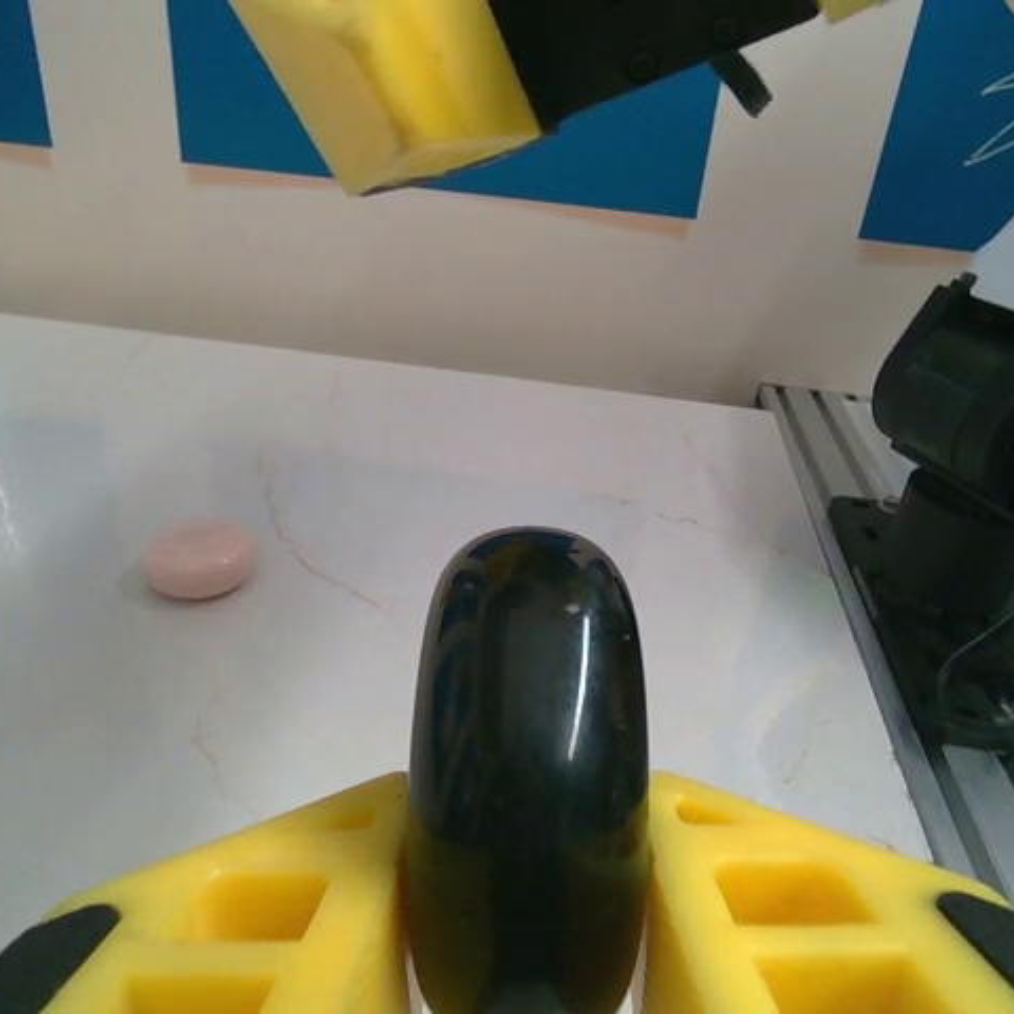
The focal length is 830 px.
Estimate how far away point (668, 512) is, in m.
0.485
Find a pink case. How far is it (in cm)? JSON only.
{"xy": [199, 558], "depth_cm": 37.3}
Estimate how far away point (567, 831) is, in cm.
6.1
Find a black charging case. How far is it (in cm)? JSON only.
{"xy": [527, 763], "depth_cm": 6.1}
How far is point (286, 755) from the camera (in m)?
0.301
